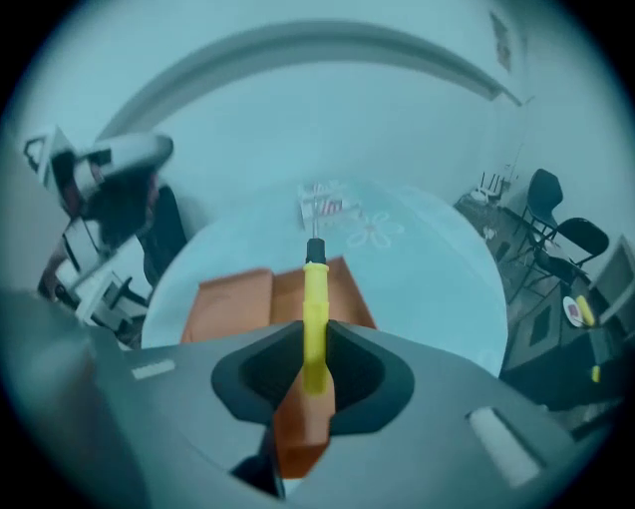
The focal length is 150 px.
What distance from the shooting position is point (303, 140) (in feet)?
2.243

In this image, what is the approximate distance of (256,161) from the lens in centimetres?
69.9

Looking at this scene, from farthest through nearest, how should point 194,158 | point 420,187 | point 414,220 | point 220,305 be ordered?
point 420,187 > point 194,158 > point 414,220 > point 220,305

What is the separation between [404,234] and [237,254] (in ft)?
1.464

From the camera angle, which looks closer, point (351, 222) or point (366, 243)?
point (366, 243)

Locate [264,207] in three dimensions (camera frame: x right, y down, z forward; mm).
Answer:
(-234, -209, 631)

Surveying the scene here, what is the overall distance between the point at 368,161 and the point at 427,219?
679 mm

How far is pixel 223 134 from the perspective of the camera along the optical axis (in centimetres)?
56.6

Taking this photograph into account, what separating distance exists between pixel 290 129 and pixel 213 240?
655 millimetres

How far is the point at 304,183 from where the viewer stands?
826mm

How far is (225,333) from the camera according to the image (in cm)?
16.6

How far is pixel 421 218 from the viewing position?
0.351m

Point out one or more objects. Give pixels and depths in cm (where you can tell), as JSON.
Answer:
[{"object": "box", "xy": [232, 303], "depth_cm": 19.7}, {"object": "handle", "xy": [314, 318]}]

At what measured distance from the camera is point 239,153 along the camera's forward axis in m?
0.650

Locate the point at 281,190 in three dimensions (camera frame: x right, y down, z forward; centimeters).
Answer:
(-19.3, -34.5, 76.0)

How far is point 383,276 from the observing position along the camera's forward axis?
258 mm

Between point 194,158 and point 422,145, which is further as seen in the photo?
point 422,145

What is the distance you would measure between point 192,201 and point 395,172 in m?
1.327
